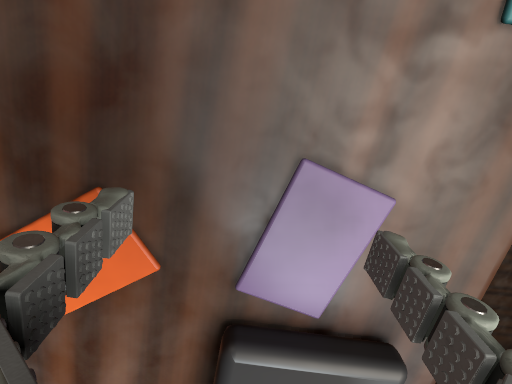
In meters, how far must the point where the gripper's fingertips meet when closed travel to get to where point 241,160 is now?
0.048

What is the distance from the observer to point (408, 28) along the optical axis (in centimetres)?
15.4

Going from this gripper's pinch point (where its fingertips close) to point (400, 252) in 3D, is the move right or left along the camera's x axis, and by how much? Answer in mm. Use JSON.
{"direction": "right", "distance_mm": 62}

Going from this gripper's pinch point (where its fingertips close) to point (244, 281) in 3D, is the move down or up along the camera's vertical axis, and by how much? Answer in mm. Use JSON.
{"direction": "down", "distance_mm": 40}

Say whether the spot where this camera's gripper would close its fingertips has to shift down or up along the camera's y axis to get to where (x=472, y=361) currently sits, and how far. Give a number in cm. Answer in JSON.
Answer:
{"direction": "down", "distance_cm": 2.9}

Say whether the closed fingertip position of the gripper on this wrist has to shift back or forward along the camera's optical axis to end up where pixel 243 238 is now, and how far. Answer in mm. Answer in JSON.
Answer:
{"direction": "forward", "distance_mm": 47}

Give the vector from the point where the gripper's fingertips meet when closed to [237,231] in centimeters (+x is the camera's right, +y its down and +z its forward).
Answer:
(-1.1, 0.6, 4.6)

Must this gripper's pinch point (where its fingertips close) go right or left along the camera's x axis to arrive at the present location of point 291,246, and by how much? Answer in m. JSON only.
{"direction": "right", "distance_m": 0.023}

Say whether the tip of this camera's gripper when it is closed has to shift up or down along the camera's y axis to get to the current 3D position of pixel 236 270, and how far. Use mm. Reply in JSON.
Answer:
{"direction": "down", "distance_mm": 34}

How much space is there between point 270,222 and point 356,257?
0.201 ft

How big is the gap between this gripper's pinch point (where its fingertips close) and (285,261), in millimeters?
58

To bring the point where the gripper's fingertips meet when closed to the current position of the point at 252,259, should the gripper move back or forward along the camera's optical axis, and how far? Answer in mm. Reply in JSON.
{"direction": "forward", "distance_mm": 48}

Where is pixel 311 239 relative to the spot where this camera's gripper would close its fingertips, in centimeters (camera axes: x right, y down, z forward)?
(3.5, 1.1, 4.3)

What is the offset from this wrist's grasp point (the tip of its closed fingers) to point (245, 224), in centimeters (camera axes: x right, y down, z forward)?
(-0.6, 0.2, 4.4)

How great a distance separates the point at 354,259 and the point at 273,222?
5.9 centimetres

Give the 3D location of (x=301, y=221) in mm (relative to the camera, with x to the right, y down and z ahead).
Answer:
(28, 18, 187)

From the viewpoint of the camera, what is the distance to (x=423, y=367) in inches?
9.46

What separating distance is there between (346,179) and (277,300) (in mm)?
94

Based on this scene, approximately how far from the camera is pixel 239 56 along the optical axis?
0.158 metres

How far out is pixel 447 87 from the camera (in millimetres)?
165
